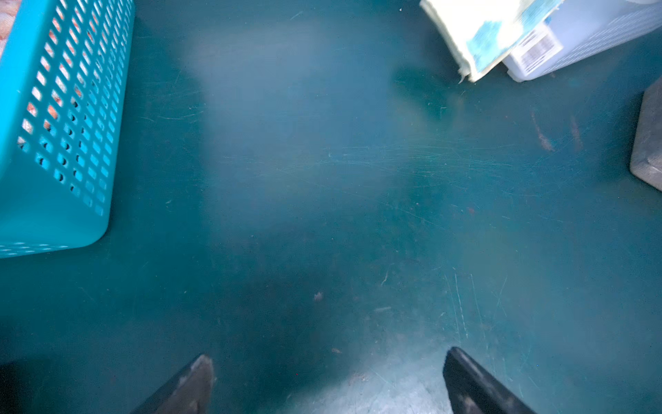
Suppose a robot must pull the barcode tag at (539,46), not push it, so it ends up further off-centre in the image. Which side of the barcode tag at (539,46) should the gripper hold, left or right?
right
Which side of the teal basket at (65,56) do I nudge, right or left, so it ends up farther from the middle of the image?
right
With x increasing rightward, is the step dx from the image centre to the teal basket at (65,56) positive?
no
